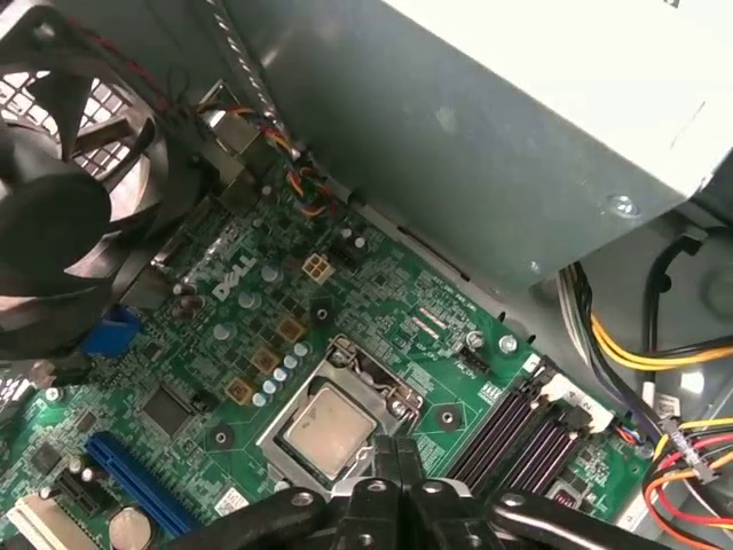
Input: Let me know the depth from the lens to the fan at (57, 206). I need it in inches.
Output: 4.9
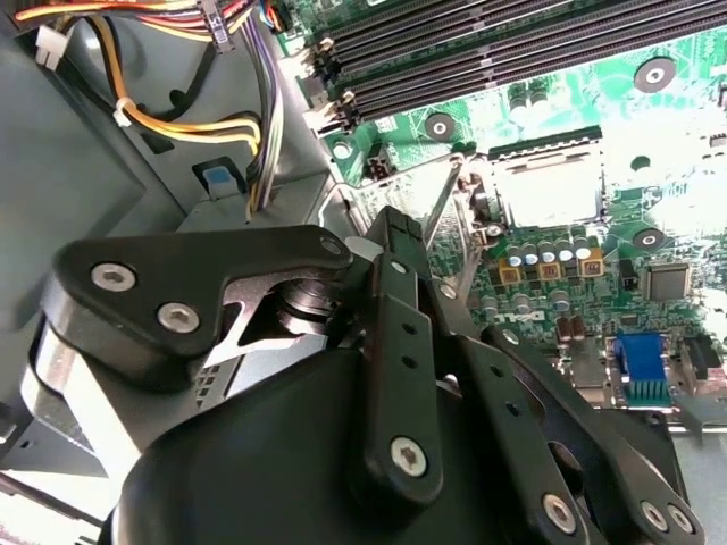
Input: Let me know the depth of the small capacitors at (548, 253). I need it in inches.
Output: 8.1
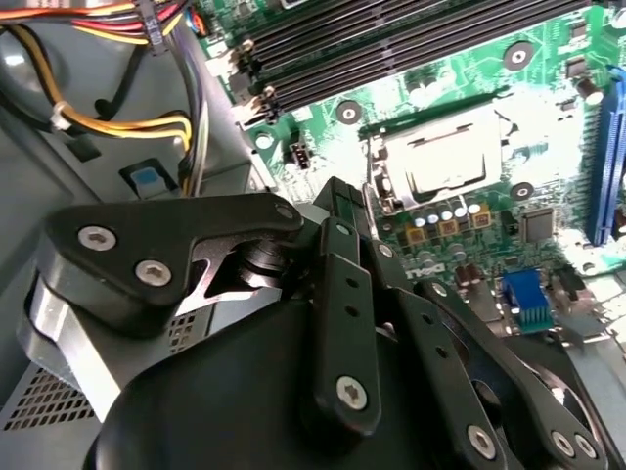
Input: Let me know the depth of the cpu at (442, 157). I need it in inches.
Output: 7.4
